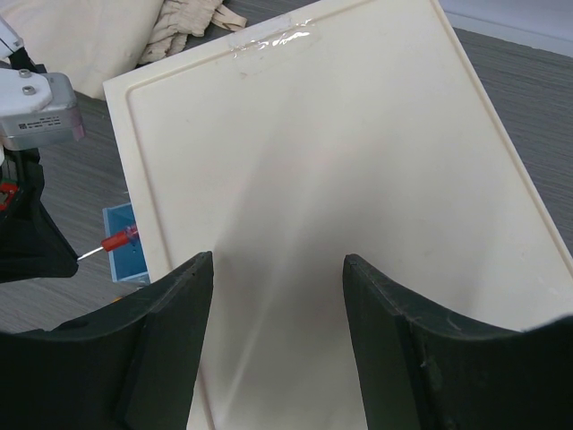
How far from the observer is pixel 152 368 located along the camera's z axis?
0.270ft

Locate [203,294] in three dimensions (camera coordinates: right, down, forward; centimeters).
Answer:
(-2.9, 2.8, 13.3)

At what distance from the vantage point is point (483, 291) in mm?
142

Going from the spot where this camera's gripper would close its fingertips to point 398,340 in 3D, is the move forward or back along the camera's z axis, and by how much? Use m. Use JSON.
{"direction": "back", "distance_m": 0.071}

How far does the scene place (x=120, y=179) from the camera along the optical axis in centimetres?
43.1

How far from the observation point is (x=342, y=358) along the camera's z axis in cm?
14.3

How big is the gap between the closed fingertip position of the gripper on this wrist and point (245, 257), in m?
0.01

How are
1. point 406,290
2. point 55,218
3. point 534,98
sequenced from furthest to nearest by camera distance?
point 55,218, point 534,98, point 406,290

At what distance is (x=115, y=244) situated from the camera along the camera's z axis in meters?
0.32

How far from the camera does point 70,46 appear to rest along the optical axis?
1.447 ft

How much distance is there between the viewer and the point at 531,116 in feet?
1.28

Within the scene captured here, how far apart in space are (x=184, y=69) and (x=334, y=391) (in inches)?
6.56

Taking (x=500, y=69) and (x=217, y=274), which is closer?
(x=217, y=274)

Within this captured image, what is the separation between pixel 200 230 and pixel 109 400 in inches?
3.94

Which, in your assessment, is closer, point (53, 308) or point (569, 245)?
point (569, 245)

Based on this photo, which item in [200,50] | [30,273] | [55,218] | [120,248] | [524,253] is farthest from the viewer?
[55,218]

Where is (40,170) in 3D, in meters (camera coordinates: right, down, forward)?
(-0.158, -0.032, 0.228)

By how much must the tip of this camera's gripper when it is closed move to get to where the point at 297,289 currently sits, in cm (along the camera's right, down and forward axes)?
(0.9, 1.2, 0.1)

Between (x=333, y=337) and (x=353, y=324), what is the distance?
0.070 feet

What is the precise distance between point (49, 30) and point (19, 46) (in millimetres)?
334

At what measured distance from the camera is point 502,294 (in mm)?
141

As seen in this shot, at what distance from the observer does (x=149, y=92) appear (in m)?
0.18

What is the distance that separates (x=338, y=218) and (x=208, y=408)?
96 millimetres

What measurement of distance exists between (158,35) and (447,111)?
40.1 centimetres

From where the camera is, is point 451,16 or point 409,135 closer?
point 409,135

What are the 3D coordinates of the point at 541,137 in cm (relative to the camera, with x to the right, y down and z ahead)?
(28.7, -9.0, 38.4)

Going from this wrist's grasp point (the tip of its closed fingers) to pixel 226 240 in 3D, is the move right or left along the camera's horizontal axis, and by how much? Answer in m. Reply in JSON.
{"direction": "left", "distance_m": 0.022}
